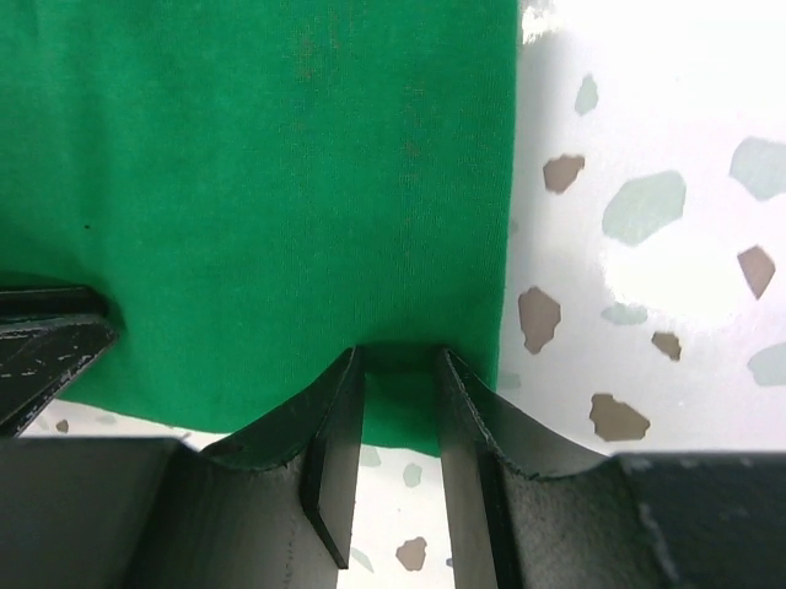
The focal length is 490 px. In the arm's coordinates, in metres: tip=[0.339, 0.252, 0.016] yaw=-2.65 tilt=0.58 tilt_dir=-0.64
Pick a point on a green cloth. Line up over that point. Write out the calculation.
Green cloth: pixel (274, 177)
Where the gripper would land: (398, 360)
Gap right in the image: about -0.036 m
Gap up in the image: about 0.054 m
Image right, in the arm's axes = (cos(yaw), sin(yaw)) = (cos(-2.65), sin(-2.65)) = (-0.882, -0.472)
Image up, in the arm's axes = (-sin(yaw), cos(yaw)) = (0.472, -0.882)
Move = gap right * image right + gap up * image up = -0.036 * (-0.882, -0.472) + 0.054 * (0.472, -0.882) = (0.057, -0.031) m
Target = tip + move = (0.339, 0.252) + (0.057, -0.031) = (0.396, 0.221) m
Length of the move = sqrt(0.057^2 + (-0.031)^2) = 0.065 m
Lined up before the move (within 0.02 m)? 0.065 >= 0.02, so no
